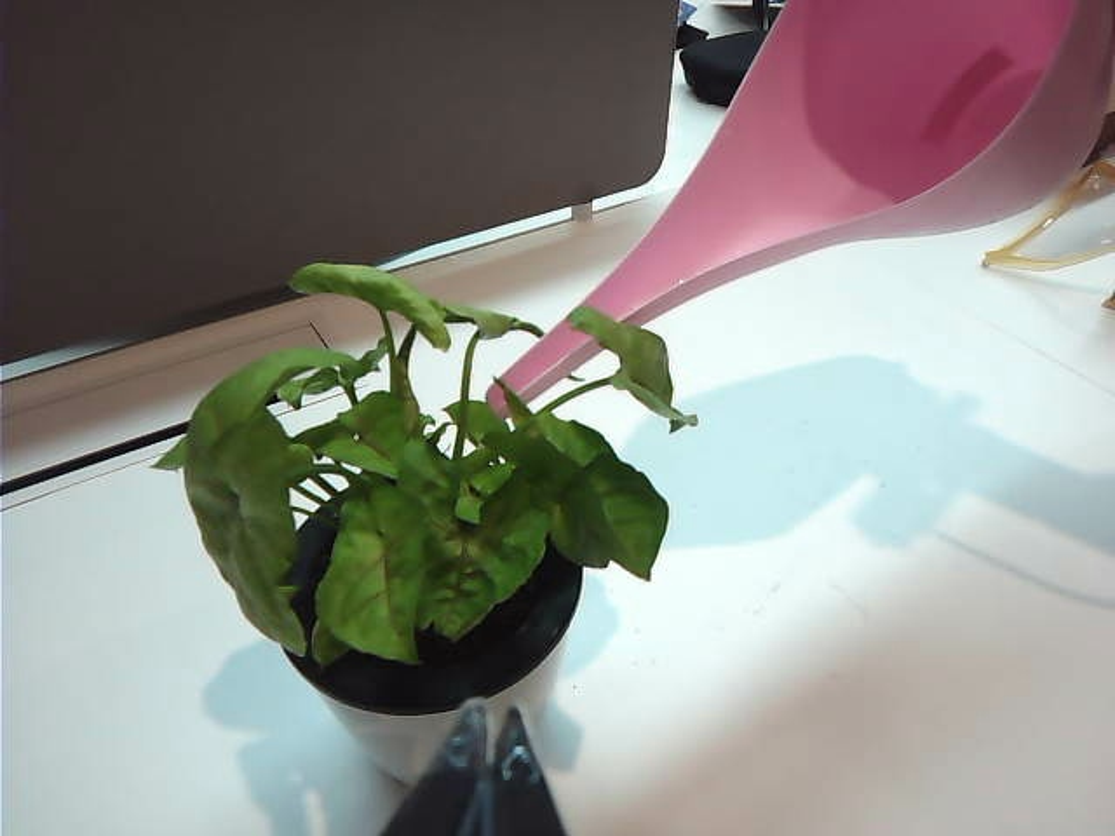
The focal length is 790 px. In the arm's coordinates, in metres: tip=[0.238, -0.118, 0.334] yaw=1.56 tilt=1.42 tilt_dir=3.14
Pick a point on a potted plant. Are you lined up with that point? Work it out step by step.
Potted plant: pixel (405, 544)
Spot straight below the gripper: below the picture
Offset right in the picture ~ -0.049 m
Offset up in the picture ~ 0.123 m
Picture right, in the arm's axes = (cos(yaw), sin(yaw)) = (cos(1.56), sin(1.56)) = (0.011, 1.000)
Picture up, in the arm's axes = (-sin(yaw), cos(yaw)) = (-1.000, 0.011)
Move = offset right * picture right + offset up * picture up = -0.049 * (0.011, 1.000) + 0.123 * (-1.000, 0.011) = (-0.124, -0.048) m
Target = tip + move = (0.238, -0.118) + (-0.124, -0.048) = (0.114, -0.166) m
Length of the move = sqrt((-0.124)**2 + (-0.048)**2) = 0.133 m
Lined up (within 0.02 m)? 0.133 >= 0.02, so no
